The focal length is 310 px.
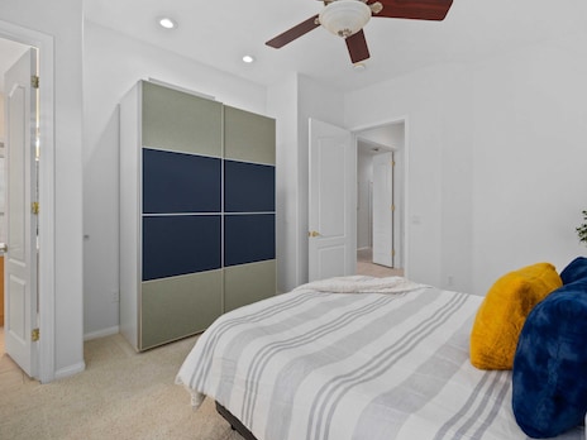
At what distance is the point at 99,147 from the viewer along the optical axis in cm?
294

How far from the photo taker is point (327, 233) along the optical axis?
3759mm

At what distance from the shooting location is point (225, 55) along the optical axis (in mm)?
3376

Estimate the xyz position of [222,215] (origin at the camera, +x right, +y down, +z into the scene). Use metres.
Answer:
(-0.68, -0.04, 3.07)

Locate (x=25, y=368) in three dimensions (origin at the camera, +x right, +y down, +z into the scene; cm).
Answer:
(-188, 106, 228)

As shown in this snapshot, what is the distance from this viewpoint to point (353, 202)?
4.19m

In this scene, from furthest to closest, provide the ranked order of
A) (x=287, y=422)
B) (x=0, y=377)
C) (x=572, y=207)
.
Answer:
1. (x=572, y=207)
2. (x=0, y=377)
3. (x=287, y=422)

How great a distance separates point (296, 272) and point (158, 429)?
2.29 meters

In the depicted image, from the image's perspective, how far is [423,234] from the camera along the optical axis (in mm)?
3517

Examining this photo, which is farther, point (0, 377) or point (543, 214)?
point (543, 214)

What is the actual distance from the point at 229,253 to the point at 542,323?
106 inches

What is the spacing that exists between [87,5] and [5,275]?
2.26 m

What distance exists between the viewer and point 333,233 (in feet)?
12.6

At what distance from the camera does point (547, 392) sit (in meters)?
0.72

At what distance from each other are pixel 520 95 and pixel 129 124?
3795 millimetres

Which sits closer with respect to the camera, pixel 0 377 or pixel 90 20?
pixel 0 377

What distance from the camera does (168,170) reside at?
8.95 ft

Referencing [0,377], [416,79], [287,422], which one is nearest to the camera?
[287,422]

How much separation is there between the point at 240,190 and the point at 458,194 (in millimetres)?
2409

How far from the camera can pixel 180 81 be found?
11.3 ft

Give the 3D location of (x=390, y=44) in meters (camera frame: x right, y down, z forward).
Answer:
(0.98, -1.75, 3.08)

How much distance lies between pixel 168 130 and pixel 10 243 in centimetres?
146

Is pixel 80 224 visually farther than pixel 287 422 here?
Yes
